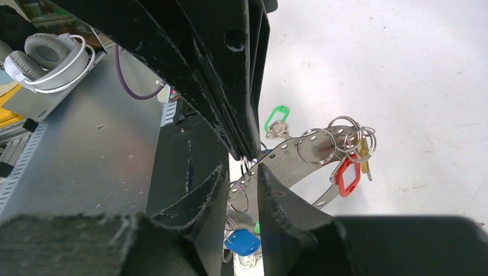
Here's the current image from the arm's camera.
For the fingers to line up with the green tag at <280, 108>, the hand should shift 5.4 centimeters right.
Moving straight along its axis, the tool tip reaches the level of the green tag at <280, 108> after 18.7 centimeters.
